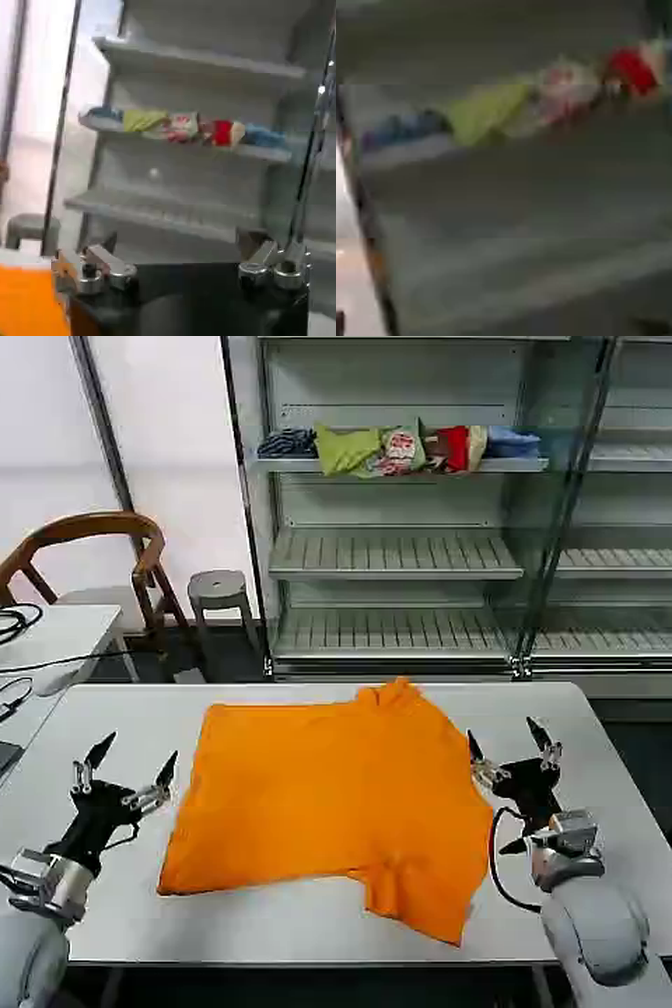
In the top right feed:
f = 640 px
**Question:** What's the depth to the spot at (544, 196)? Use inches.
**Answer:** 67.2 in.

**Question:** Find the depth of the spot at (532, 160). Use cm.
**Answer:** I'd say 170.0 cm.

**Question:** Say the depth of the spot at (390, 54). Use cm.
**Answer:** Roughly 163.9 cm from the viewpoint.

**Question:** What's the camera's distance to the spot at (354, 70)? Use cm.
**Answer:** I'd say 162.0 cm.

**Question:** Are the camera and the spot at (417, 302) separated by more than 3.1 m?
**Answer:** No

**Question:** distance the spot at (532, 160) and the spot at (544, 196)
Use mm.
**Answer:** 102 mm or so.

